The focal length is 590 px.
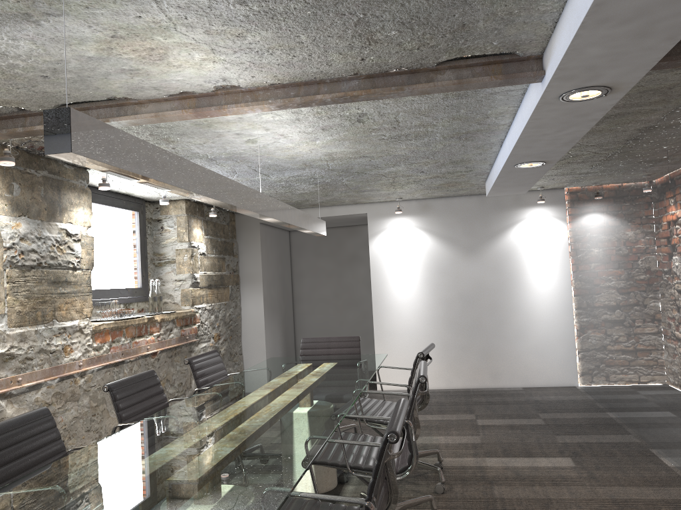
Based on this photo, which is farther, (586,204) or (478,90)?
(586,204)

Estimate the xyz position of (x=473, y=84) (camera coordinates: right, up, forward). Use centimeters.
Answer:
(55, 71, 244)

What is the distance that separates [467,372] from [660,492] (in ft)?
10.7

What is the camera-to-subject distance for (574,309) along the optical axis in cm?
631

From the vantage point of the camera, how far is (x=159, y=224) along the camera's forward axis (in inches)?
227

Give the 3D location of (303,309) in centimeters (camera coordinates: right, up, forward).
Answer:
(-52, -77, 828)

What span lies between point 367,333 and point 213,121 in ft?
17.8

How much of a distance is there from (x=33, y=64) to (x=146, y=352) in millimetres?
2932

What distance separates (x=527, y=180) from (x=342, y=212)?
8.28 feet

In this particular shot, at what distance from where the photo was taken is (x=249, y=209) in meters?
2.75

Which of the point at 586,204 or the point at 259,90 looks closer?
the point at 259,90

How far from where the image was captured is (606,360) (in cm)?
516

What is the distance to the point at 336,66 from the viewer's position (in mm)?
2401

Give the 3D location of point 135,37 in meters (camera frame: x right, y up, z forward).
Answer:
(-0.70, 0.75, 2.02)

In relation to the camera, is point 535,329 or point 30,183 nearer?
point 30,183

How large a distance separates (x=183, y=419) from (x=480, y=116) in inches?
87.0

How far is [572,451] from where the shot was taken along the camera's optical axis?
13.5ft

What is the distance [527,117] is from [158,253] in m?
3.99

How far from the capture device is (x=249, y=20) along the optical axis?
1.94 metres

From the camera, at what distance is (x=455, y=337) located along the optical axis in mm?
6576

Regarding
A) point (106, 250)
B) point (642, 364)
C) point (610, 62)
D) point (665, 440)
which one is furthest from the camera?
point (106, 250)

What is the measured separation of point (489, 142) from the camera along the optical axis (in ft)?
13.0

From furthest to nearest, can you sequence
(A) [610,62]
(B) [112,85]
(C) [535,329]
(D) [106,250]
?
(C) [535,329]
(D) [106,250]
(B) [112,85]
(A) [610,62]
